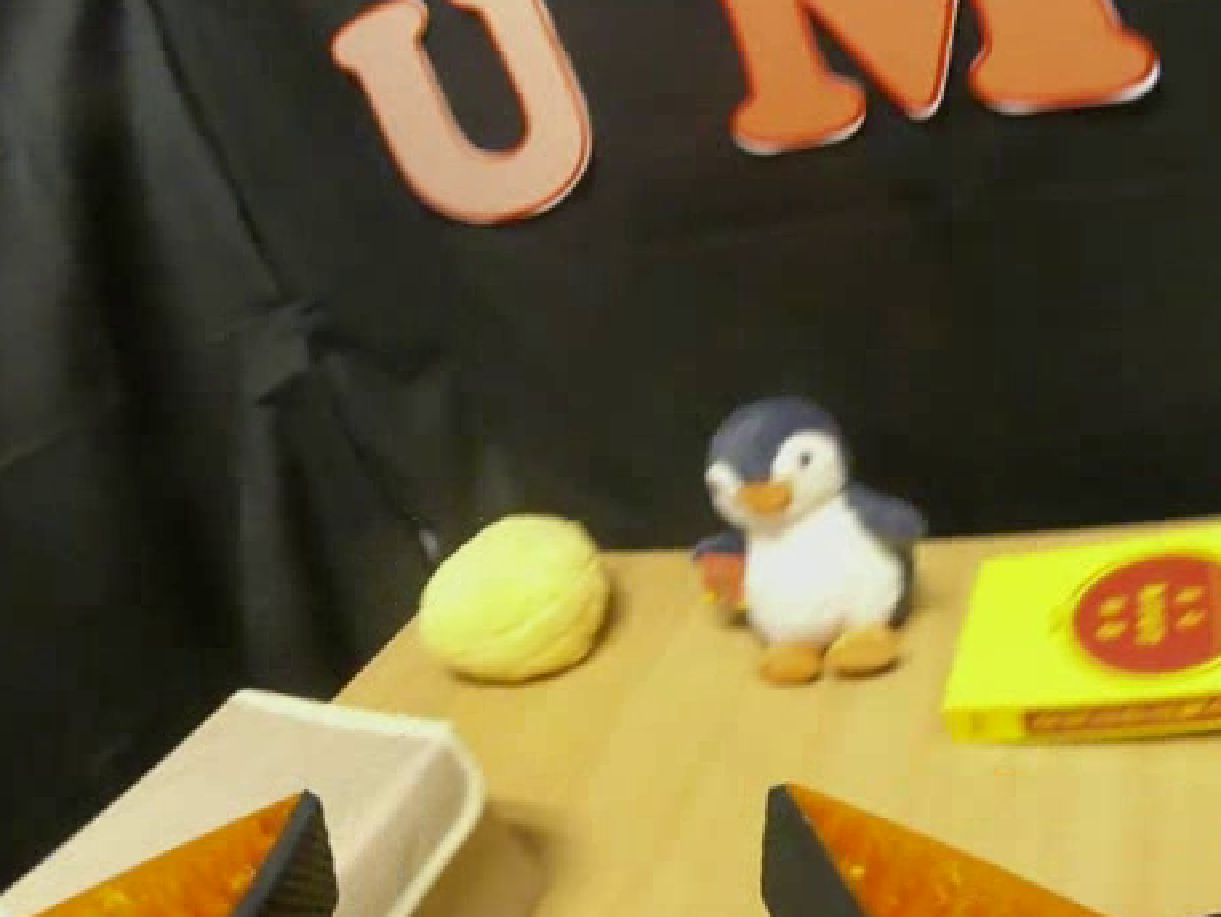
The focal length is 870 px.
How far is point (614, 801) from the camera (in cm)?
53.5
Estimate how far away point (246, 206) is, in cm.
116.1
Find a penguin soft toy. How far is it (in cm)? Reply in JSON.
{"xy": [803, 563], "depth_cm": 56.8}
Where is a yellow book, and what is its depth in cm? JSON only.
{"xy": [1158, 630], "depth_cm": 42.0}
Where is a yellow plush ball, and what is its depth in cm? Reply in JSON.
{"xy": [518, 582], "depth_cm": 69.0}
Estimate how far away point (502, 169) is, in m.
0.93
